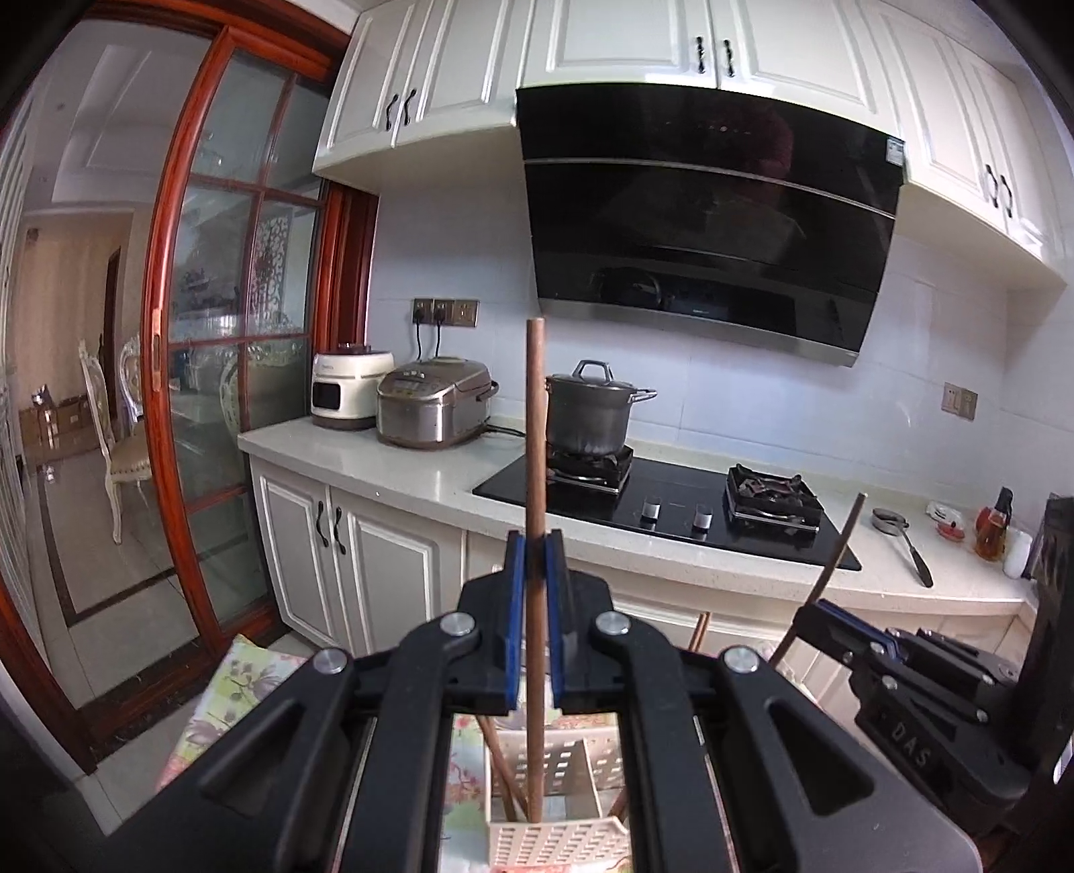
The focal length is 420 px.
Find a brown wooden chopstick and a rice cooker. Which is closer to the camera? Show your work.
Brown wooden chopstick: at (535, 437), depth ≈ 13.4 cm
Rice cooker: at (437, 402), depth ≈ 100.4 cm
Depths: 13.4 < 100.4
Answer: brown wooden chopstick
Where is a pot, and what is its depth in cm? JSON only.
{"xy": [591, 409], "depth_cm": 86.7}
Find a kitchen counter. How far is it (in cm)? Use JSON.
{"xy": [417, 463], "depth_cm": 95.9}
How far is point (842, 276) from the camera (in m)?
0.726
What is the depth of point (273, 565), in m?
1.098
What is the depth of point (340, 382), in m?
1.085
